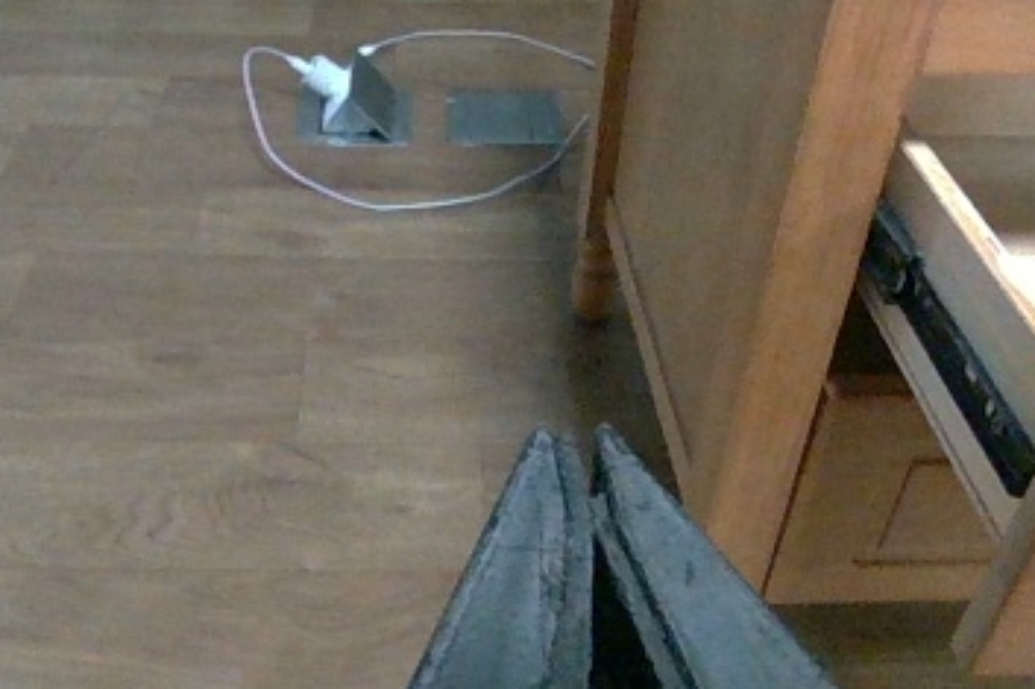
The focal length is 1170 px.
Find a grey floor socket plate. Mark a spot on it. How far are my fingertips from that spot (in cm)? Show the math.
Where the fingertips would meet: pixel (546, 495), depth: about 10.2 cm
Grey floor socket plate: pixel (482, 115), depth: about 125.3 cm
Forward = object depth - fingertip depth = 125.3 - 10.2 = 115.1 cm
Right of the fingertips: about 3.2 cm
Down from the fingertips: about -16.4 cm
Straight-line distance = sqrt(forward^2 + right^2 + down^2) = sqrt(115.1^2 + 3.2^2 + (-16.4)^2) = 116.3 cm
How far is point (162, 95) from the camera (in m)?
1.265
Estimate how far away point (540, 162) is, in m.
1.177
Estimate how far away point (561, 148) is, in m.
1.200
